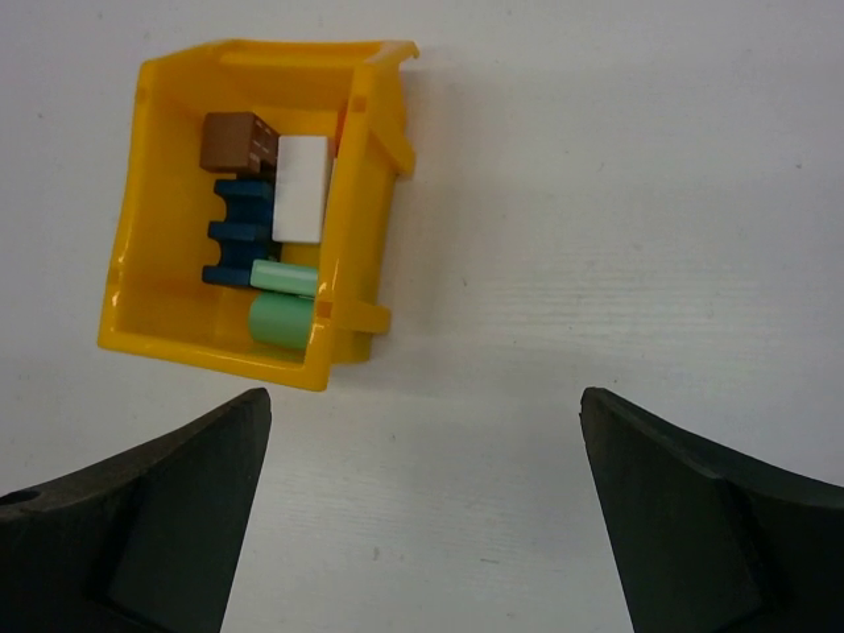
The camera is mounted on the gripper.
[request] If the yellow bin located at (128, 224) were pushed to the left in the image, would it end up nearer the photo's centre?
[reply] No
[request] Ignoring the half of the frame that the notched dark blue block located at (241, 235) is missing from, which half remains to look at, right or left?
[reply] Left
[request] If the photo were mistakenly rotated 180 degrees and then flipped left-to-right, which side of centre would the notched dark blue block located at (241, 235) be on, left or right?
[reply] Left
